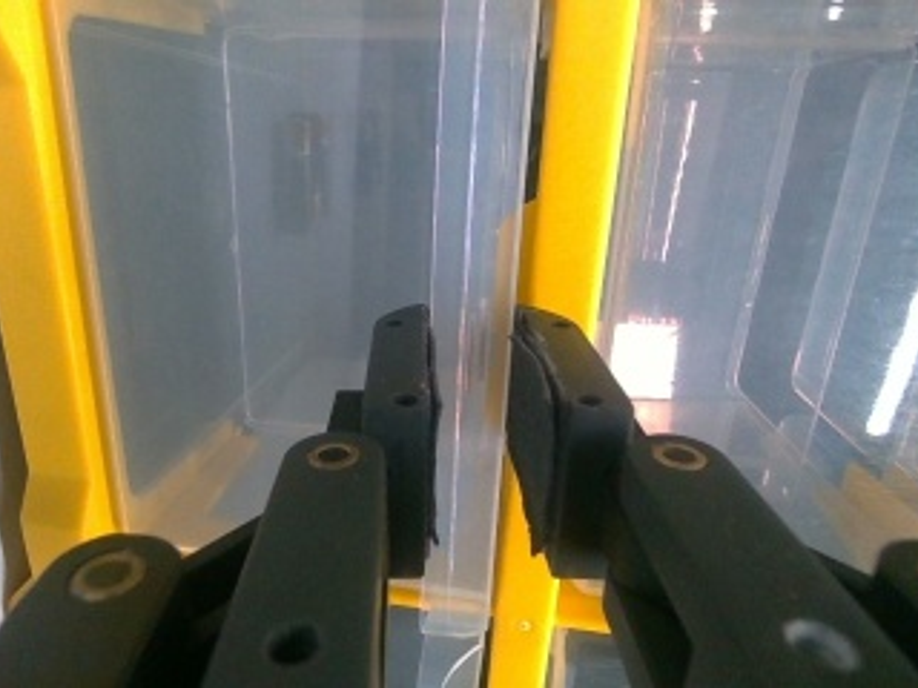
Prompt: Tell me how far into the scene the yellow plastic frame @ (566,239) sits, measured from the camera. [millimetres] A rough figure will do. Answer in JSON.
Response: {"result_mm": 99}

